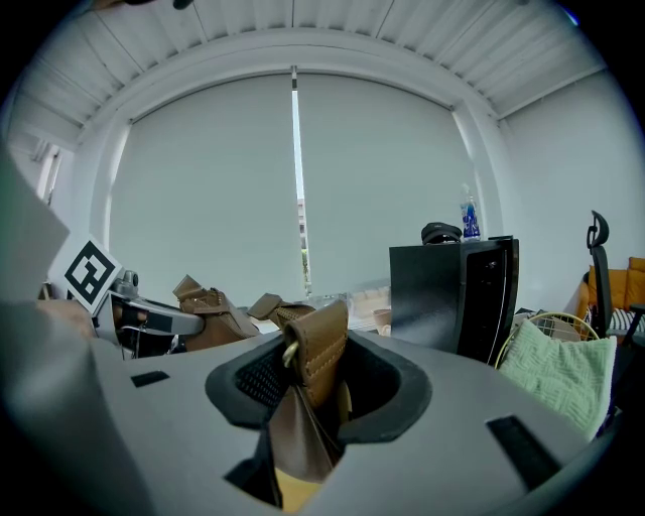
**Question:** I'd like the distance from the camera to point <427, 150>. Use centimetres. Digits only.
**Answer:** 93.8

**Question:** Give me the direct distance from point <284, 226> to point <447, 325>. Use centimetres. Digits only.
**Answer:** 86.2

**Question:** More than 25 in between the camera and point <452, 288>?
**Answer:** No

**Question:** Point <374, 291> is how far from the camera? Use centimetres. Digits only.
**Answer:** 126.6

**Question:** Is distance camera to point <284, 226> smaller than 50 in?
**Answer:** Yes

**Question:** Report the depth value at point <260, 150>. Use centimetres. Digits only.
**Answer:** 80.3

